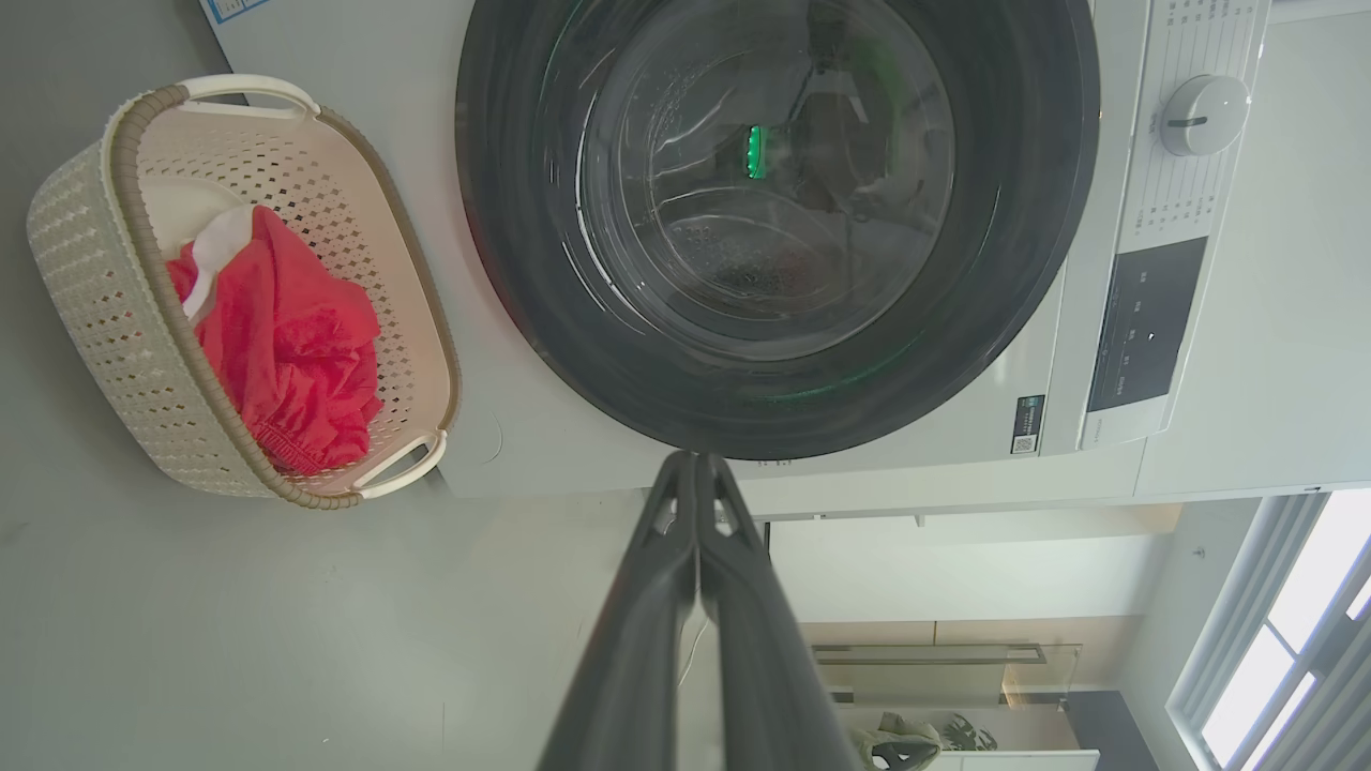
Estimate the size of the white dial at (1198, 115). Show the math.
Real size ~ 5.4 cm
Endpoints: (1162, 115), (1246, 115)
Size in pixels = 1246 - 1162 = 84 px
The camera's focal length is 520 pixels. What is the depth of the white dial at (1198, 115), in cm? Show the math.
Distance from the camera = focal length * real size / size in pixels = 520 * 5.4 / 84 = 33.4 cm
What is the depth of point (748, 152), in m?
0.403
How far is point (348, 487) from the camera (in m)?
0.374
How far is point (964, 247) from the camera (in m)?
0.388
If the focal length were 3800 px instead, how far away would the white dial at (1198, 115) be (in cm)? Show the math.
Distance from the camera = focal length * real size / size in pixels = 3800 * 5.4 / 84 = 244.3 cm
